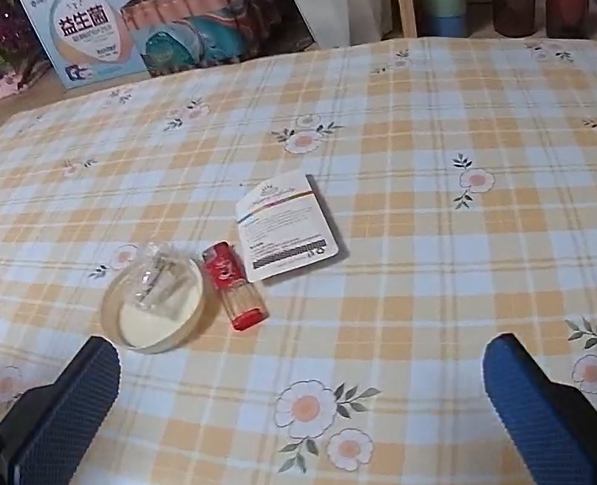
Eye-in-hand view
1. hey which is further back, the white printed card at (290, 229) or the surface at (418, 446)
The white printed card at (290, 229).
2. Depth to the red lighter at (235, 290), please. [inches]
Approximately 13.4in.
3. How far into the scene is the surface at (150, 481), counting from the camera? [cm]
Approximately 25.5cm.
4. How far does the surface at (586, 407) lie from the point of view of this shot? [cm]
Approximately 7.5cm.
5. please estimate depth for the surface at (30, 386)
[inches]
Approximately 12.8in.
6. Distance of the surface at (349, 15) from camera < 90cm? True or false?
True.
